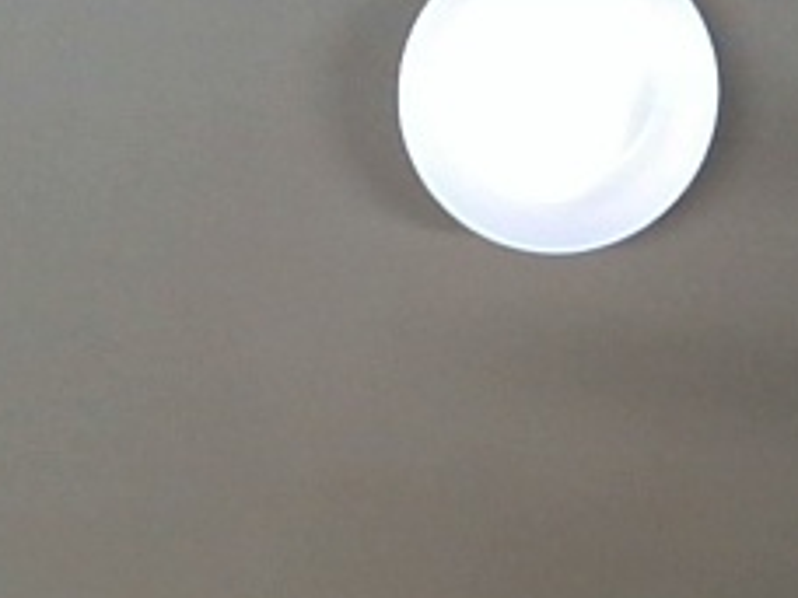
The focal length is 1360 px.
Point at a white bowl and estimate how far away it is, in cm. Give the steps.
Location: (558, 89)
Edge pixels: (397, 94), (719, 94)
Span in the image = 719 − 397 = 322 px
Physical span ≈ 12.7 cm
Depth = focal length × physical span ÷ span in the image = 1360 × 12.7 ÷ 322 = 53.6 cm
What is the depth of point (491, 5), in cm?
53.3
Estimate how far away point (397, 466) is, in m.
0.590
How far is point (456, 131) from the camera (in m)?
0.544
